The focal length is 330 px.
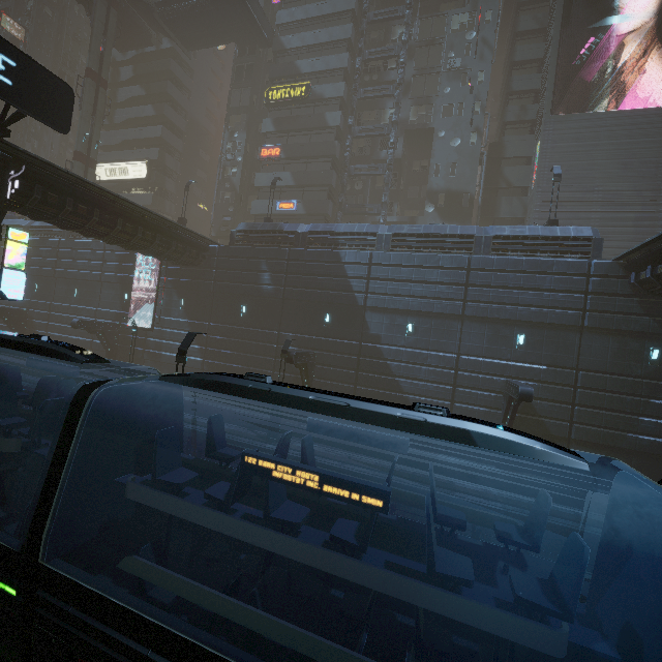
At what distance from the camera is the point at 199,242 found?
80.3ft

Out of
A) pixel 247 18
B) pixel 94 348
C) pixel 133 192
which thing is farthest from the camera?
pixel 133 192

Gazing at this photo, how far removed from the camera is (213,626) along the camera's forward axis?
4574 millimetres

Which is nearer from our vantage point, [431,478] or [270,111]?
[431,478]

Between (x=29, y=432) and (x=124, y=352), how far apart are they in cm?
2490

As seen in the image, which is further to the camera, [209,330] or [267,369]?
[209,330]

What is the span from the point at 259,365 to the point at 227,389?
1876cm

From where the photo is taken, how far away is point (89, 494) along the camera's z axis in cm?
547

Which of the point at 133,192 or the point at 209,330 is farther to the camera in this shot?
the point at 133,192

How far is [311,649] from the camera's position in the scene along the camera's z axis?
12.5 feet

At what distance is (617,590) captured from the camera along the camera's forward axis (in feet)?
14.3

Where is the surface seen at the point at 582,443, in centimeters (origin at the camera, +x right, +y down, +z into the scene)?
(1338, 596, 1758)

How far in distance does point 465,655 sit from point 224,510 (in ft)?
14.4

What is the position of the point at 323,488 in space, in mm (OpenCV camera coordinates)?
(-91, 1843, 3867)

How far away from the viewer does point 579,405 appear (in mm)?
17719

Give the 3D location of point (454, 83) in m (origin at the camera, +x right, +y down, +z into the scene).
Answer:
(12.25, -24.56, 32.81)

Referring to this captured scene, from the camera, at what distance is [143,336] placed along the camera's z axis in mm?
27562

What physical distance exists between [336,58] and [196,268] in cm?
2652

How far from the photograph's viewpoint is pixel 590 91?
4469cm

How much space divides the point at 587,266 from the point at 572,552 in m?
19.0

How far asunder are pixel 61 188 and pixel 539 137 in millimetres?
36826

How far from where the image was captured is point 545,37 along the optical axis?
106 feet

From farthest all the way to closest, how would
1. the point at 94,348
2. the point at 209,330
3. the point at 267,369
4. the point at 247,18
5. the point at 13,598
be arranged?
the point at 247,18 → the point at 94,348 → the point at 209,330 → the point at 267,369 → the point at 13,598
